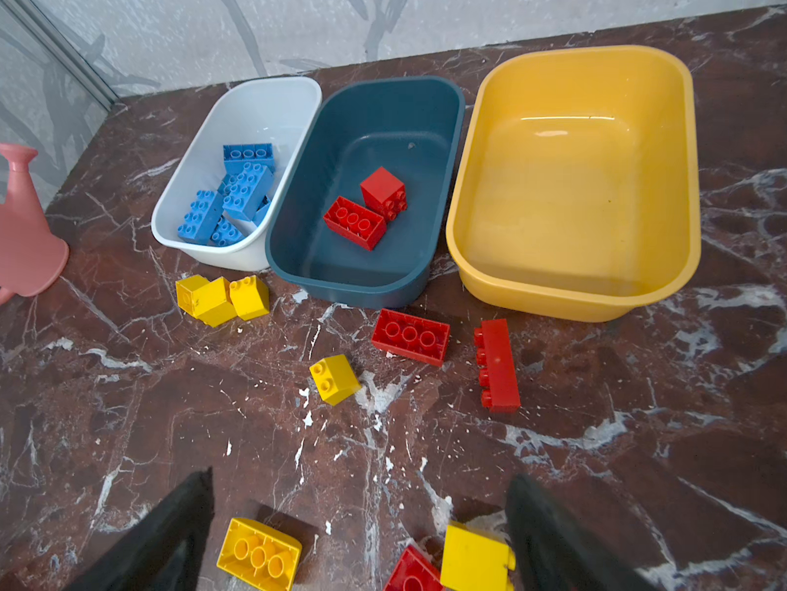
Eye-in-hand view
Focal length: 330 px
Question: Which way along the image's horizontal axis does the yellow square brick at 475,558 need to go to meet the yellow oblong brick at 257,555? Reply with left or right.
Answer: left

Question: Would the gripper fingertips overshoot the yellow oblong brick at 257,555 given a forward move of 0.18 m? Yes or no?
Answer: yes

